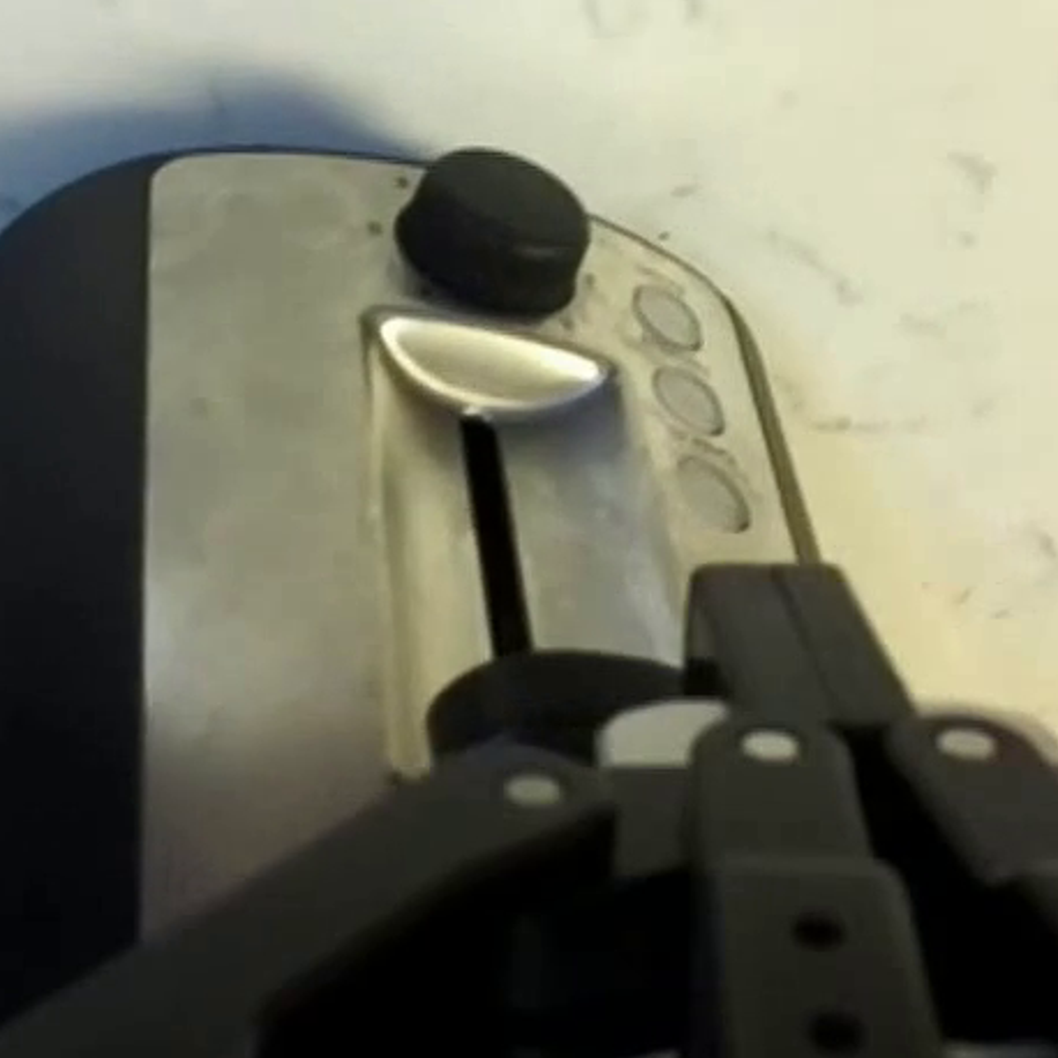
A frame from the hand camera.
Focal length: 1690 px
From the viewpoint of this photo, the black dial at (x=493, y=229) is 25.1 cm away.
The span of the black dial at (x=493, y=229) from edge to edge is 2.7 cm.
